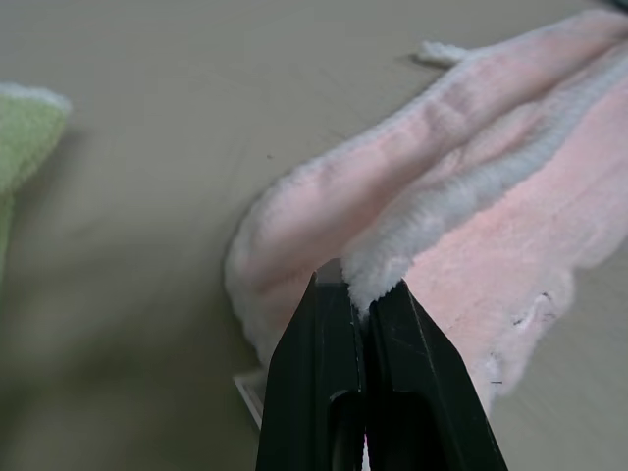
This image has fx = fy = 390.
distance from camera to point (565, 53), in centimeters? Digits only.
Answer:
26.6
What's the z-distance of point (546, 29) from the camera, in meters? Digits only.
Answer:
0.293
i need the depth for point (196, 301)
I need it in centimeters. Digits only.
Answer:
14.0
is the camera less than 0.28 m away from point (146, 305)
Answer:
yes
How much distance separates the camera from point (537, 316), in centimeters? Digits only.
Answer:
15.8
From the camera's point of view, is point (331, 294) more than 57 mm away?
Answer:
yes
